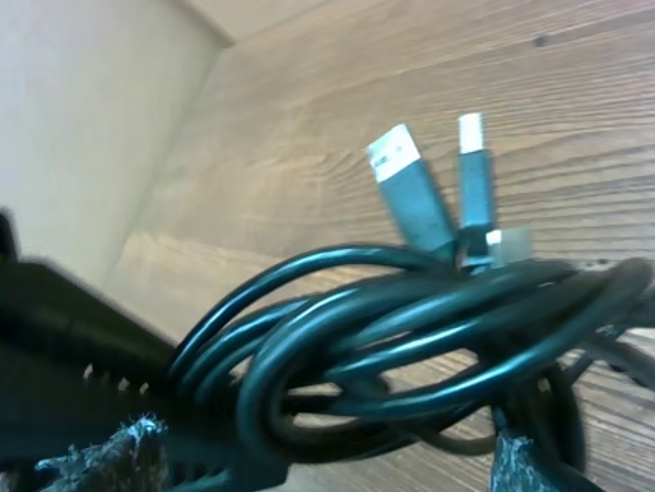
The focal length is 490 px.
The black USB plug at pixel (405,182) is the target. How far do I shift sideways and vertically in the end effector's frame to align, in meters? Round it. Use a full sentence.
Move the gripper 0.02 m to the right and 0.04 m up.
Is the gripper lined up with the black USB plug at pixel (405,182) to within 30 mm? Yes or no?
No.
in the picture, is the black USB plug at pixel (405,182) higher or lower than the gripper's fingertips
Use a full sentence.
The black USB plug at pixel (405,182) is higher in the picture.
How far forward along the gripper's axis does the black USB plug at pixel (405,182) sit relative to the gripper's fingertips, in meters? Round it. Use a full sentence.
Moving straight along its axis, the tool tip reaches the level of the black USB plug at pixel (405,182) after 0.06 m.
